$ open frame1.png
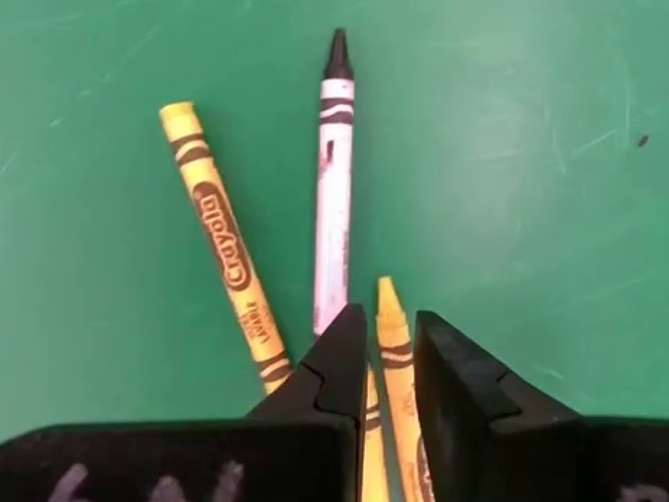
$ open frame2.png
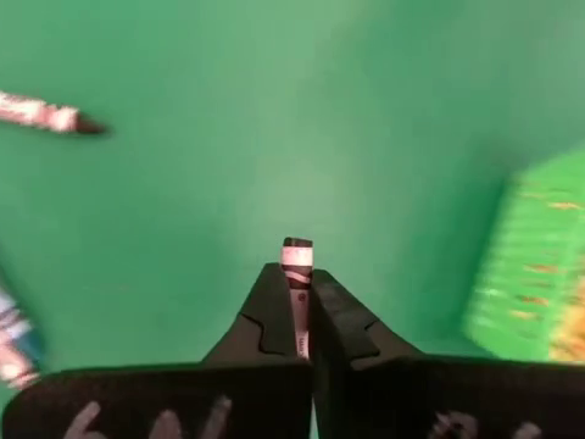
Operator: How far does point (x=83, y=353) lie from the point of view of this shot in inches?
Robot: 6.2
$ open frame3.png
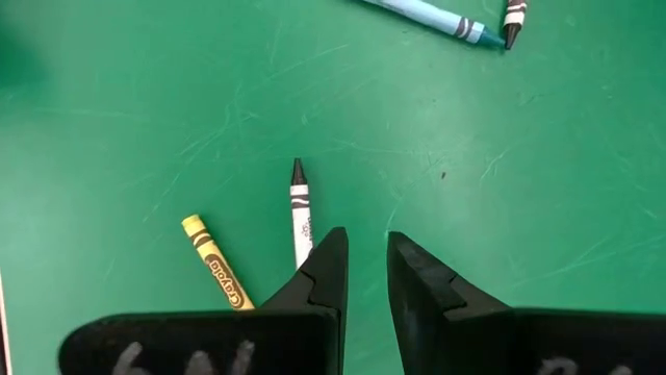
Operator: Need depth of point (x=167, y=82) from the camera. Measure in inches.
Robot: 6.8
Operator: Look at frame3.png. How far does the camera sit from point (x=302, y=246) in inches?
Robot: 6.3
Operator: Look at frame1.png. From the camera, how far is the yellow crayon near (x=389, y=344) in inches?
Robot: 5.0
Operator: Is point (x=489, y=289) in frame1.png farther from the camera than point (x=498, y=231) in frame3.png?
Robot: no
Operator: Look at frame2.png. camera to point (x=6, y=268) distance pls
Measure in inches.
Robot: 5.9
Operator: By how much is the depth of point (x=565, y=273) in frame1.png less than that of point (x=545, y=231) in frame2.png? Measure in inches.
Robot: 2.0
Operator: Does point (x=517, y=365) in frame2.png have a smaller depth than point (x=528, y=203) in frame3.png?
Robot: yes
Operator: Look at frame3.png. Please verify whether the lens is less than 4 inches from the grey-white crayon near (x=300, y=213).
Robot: no
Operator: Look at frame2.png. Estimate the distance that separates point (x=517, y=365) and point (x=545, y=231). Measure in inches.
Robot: 6.5
